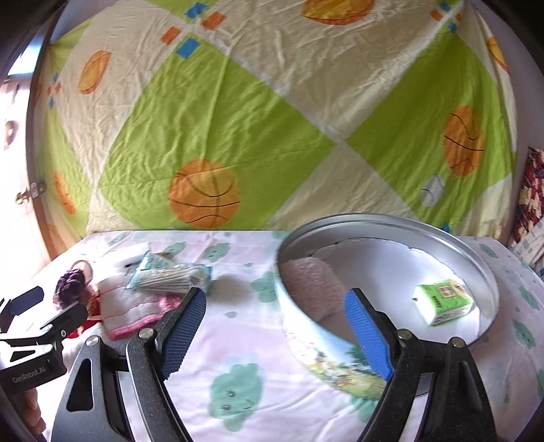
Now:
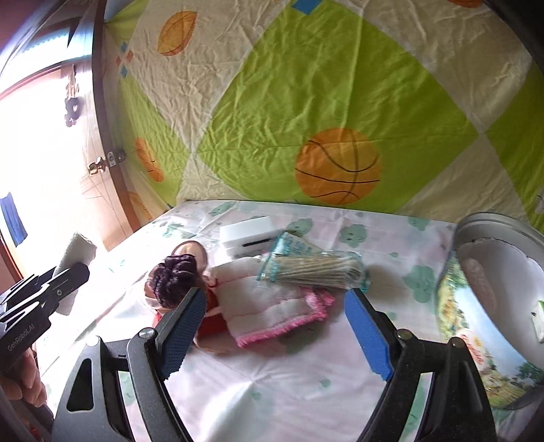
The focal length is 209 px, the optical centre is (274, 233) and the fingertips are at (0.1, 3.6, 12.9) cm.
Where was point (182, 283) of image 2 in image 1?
[72, 289]
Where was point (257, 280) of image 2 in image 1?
[124, 289]
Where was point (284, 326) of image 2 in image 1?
[139, 323]
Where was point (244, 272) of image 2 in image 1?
[116, 283]
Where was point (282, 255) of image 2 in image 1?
[144, 270]
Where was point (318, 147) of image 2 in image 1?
[184, 178]
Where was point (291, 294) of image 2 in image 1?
[148, 299]
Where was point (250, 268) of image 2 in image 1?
[120, 280]
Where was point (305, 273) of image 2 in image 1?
[156, 282]
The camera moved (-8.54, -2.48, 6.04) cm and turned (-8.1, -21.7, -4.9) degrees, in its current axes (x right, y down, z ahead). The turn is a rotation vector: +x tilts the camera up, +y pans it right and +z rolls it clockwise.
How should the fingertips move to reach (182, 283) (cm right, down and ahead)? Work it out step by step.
Same point in image 1: (72, 289)
Lens distortion: too large to triangulate
Depth by eye ≈ 17.9 cm
Right of the camera ≈ -8.6 cm
Down from the camera ≈ 4.7 cm
From the fingertips = (right, down, depth) - fingertips = (-8.6, 4.7, 17.9) - (0.1, 3.6, 12.9) = (-8.7, 1.1, 5.0) cm
Between the fingers? no
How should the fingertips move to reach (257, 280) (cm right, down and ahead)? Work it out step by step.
Same point in image 1: (124, 289)
Lens distortion: too large to triangulate
Depth by eye ≈ 21.5 cm
Right of the camera = (x - centre x) · depth / focal length = (257 - 274) · 21.5 / 209 = -1.7 cm
Down from the camera = (y - centre y) · depth / focal length = (280 - 233) · 21.5 / 209 = 4.8 cm
From the fingertips = (right, down, depth) - fingertips = (-1.7, 4.8, 21.5) - (0.1, 3.6, 12.9) = (-1.8, 1.2, 8.6) cm
Between the fingers? no
